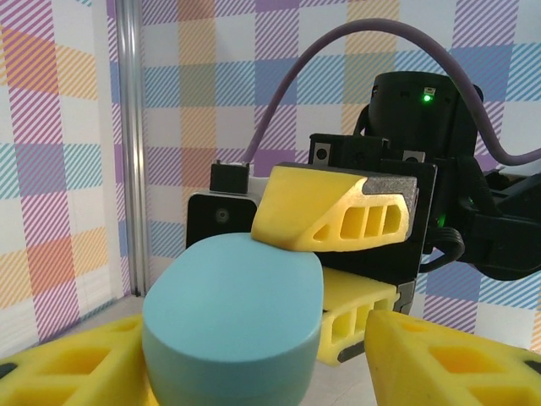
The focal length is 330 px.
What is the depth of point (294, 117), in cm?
65.8
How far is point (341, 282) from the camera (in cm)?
13.9
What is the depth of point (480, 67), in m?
0.55
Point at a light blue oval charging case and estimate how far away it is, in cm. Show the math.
Position in the image: (232, 313)
Edges: (144, 319), (320, 319)
Size in the image = 320 − 144 = 176 px
True size ≈ 3.6 cm
Distance from the camera = focal length × true size ÷ size in the image = 330 × 3.6 ÷ 176 = 6.8 cm
